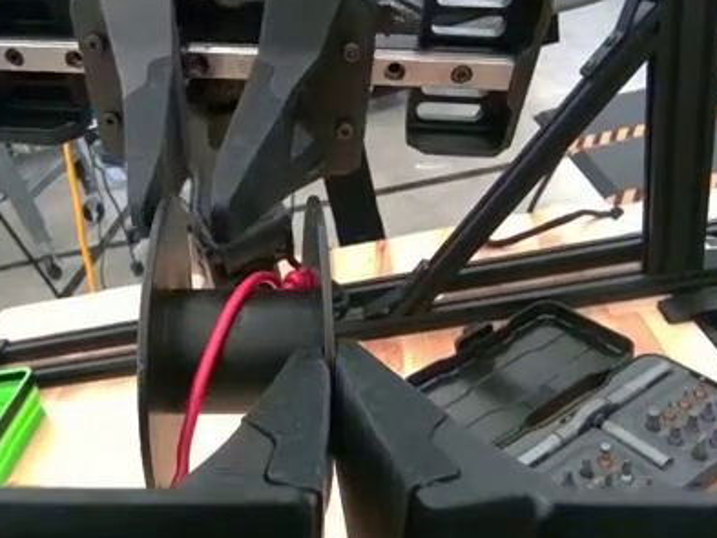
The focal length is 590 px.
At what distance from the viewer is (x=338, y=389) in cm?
9.0

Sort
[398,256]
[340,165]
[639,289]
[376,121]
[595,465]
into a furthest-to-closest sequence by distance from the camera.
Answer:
[376,121] > [398,256] > [639,289] > [595,465] > [340,165]

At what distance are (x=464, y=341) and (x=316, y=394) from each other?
1.404 ft

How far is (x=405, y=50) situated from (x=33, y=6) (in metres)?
0.117

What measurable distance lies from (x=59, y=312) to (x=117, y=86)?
2.109ft

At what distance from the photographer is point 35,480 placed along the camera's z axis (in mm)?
477

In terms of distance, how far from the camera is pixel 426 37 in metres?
0.185

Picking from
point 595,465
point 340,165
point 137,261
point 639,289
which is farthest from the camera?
point 137,261

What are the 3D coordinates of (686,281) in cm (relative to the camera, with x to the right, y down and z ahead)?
(26.6, 1.0, 52.4)

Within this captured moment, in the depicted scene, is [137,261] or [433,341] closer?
[433,341]

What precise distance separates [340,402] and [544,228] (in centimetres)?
59.6

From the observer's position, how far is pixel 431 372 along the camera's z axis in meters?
0.488

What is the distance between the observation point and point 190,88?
0.184 m

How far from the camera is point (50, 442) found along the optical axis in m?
0.515

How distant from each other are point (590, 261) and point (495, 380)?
0.553 ft

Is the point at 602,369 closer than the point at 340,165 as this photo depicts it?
No

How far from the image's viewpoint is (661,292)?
0.532 meters

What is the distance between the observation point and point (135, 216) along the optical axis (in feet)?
0.396

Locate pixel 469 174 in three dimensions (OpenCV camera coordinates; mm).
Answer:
(454, -399, 2567)

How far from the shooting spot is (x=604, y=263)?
0.570m

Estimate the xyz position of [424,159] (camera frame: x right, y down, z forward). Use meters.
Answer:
(0.289, -0.503, 2.782)

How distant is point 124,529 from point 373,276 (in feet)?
2.012
